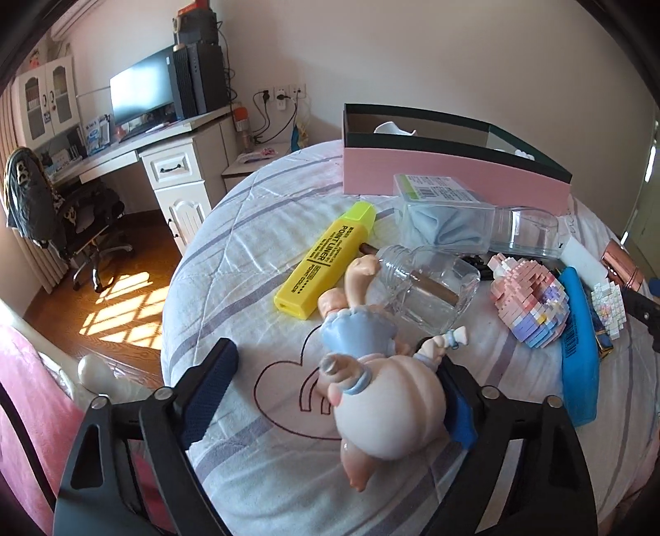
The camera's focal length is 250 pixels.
The scene depth at the yellow plastic highlighter-shaped box at (325, 260) is 5.6 in.
The distance between the lens and the spot at (125, 359) is 33.1 in.
In this image, the depth of the blue dress at (359, 337) is roughly 3.8 in.
The direct distance between the yellow plastic highlighter-shaped box at (325, 260) and the blue dress at (359, 337) works out to 2.2 in.
The picture puts the spot at (386, 458) at a depth of 2.5 in.
From the viewpoint of this photo, the spot at (112, 205) is 44.0 in away.
The depth of the spot at (139, 327) is 37.9 in.
